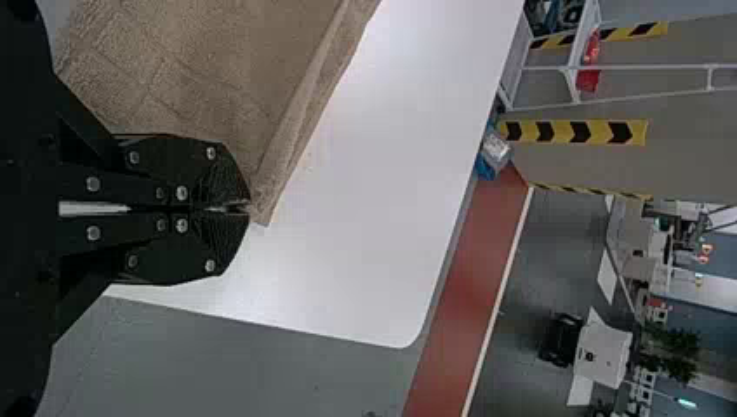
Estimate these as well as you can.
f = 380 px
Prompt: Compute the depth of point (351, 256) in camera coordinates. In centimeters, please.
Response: Its depth is about 38.1 centimeters.

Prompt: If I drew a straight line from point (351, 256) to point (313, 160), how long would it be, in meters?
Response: Best guess: 0.108 meters.

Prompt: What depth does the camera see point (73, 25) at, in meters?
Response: Looks like 0.212 meters.

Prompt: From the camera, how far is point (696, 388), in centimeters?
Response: 1042.6 centimeters from the camera.

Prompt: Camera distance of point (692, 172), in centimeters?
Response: The depth is 200.7 centimeters.

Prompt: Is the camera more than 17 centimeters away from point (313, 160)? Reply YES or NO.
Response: YES

